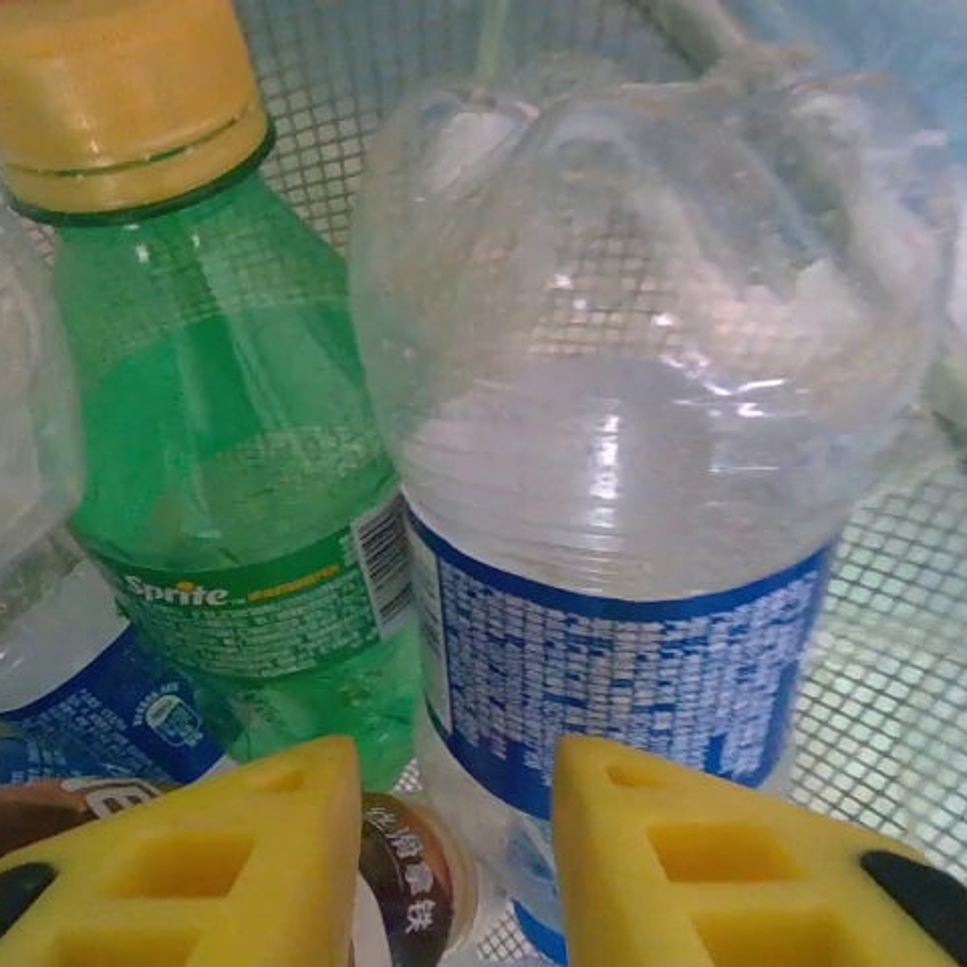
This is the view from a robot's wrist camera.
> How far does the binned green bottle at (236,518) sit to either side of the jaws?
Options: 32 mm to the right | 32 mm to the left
32 mm to the left
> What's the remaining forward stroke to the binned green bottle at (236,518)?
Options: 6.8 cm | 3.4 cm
3.4 cm
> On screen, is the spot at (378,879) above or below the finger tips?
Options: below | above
below
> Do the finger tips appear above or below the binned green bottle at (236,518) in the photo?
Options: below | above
below
